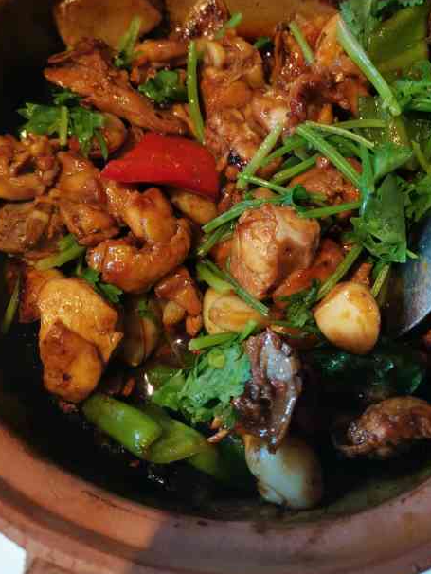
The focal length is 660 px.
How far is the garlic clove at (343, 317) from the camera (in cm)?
24.0
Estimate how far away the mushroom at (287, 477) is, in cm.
26.3
